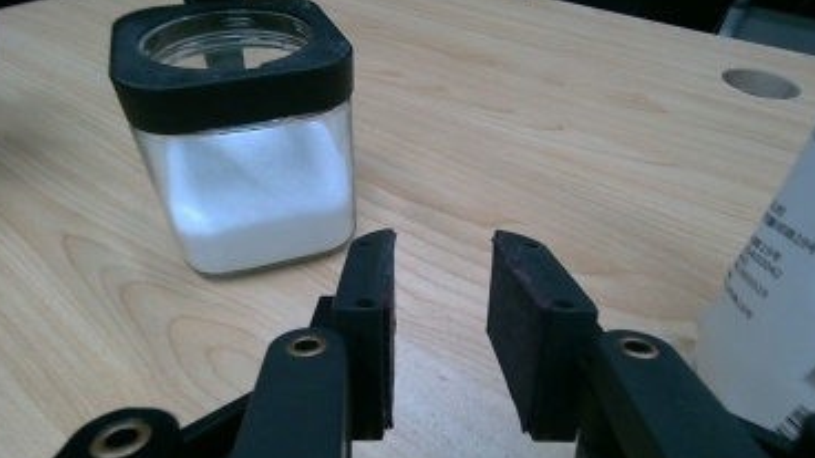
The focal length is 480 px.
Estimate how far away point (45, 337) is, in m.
0.169
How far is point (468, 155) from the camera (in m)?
0.261
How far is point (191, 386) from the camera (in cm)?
15.7
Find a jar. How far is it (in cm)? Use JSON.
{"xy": [273, 211], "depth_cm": 17.7}
